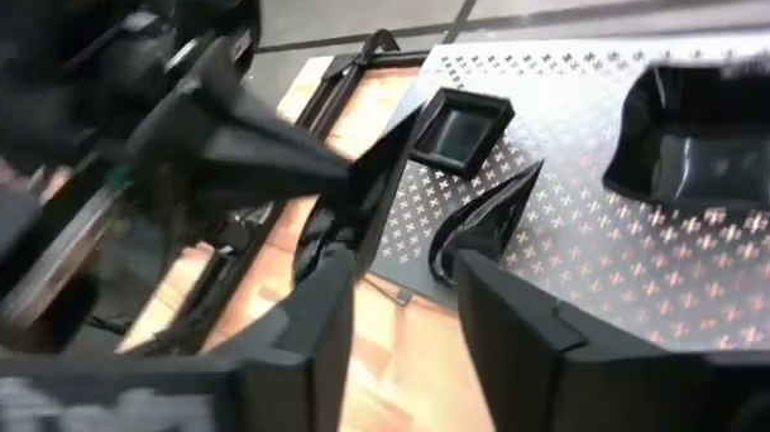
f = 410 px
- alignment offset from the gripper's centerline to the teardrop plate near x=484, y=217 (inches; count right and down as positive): (2.4, 1.9)
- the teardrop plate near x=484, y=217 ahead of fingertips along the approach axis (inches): 5.8
